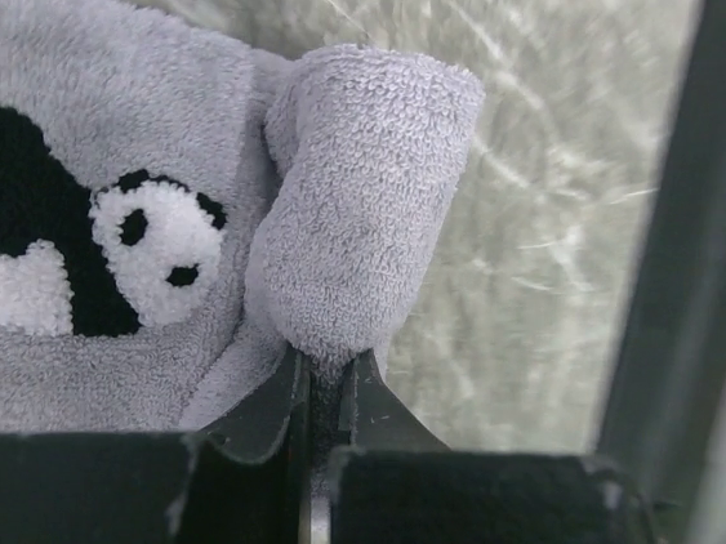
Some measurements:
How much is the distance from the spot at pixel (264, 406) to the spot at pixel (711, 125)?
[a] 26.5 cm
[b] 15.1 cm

[a] 26.5 cm

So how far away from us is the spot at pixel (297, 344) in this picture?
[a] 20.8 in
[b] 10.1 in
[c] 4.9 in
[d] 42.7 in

[c] 4.9 in

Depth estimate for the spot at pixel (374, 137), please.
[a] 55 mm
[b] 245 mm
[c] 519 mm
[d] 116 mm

[d] 116 mm

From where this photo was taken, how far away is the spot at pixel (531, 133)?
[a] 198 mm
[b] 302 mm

[a] 198 mm

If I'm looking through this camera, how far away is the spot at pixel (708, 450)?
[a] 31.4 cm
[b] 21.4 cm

[a] 31.4 cm

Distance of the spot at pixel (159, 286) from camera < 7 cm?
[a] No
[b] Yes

[a] No

